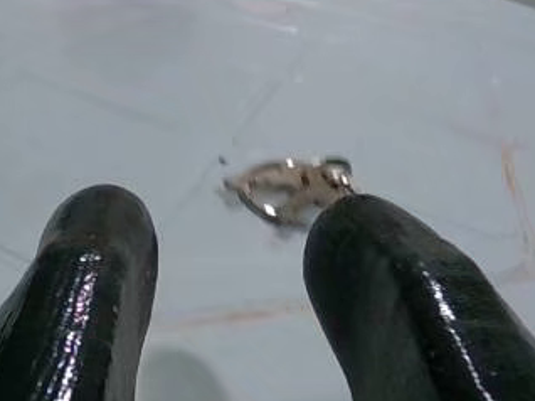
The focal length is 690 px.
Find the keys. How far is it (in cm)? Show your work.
Position in the image: (291, 184)
Opposite edges: (231, 192), (352, 192)
Size in pixels = 352 - 231 = 121 px
Actual size ≈ 4.3 cm
Distance = focal length × actual size / size in pixels = 690 × 4.3 / 121 = 24.5 cm
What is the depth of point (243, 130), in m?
0.280
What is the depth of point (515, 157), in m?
0.295
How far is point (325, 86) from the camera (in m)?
0.358
